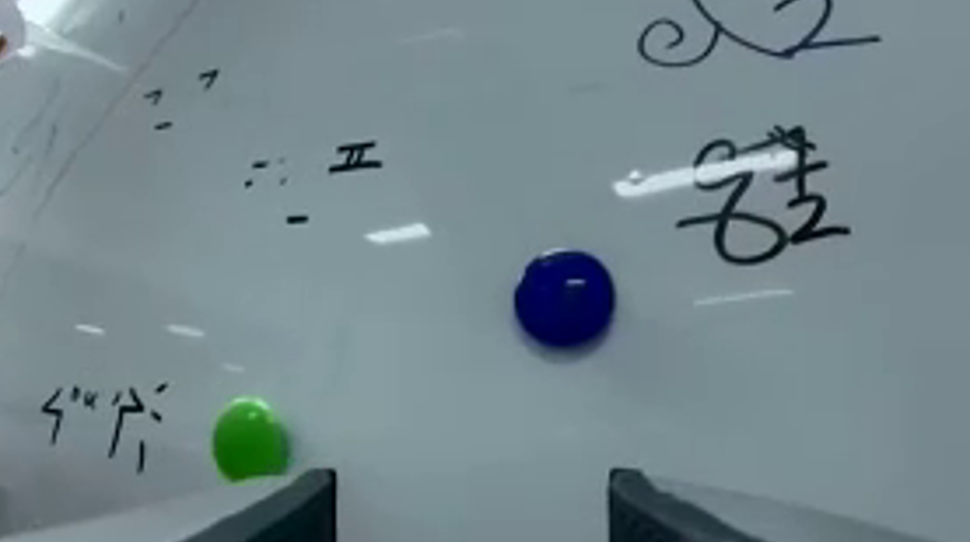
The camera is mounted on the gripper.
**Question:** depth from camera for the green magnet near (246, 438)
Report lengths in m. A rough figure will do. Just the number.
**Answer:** 0.16

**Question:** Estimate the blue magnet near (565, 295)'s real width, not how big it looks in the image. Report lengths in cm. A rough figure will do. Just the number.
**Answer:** 3

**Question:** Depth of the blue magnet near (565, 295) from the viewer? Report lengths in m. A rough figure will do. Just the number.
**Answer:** 0.15

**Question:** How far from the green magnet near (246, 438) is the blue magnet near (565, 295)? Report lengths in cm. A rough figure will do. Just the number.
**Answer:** 12

